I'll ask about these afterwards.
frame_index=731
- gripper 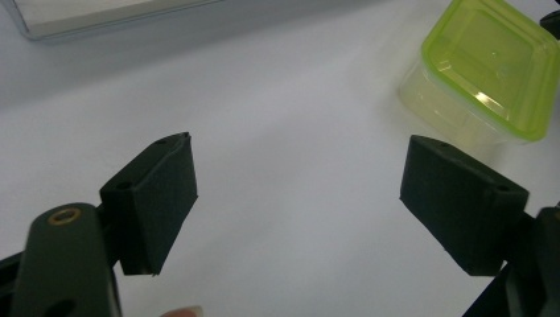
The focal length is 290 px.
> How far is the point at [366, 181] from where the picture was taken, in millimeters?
approx. 213 mm
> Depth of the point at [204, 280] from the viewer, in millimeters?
approx. 160 mm
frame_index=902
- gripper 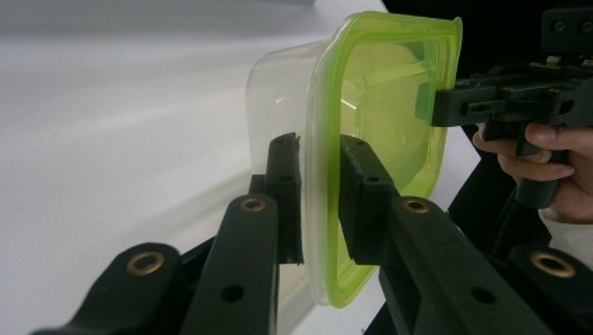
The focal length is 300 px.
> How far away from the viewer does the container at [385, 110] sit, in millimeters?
approx. 192 mm
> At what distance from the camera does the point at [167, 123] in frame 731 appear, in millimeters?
approx. 191 mm
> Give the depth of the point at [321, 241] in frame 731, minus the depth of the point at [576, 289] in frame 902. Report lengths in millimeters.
133 mm
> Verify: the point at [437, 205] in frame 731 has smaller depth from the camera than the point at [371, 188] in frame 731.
yep
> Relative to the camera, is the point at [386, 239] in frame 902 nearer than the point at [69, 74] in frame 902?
yep
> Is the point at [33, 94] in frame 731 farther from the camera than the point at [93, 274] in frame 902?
yep
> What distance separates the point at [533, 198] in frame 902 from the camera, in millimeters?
approx. 235 mm
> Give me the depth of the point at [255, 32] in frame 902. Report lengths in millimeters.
approx. 278 mm
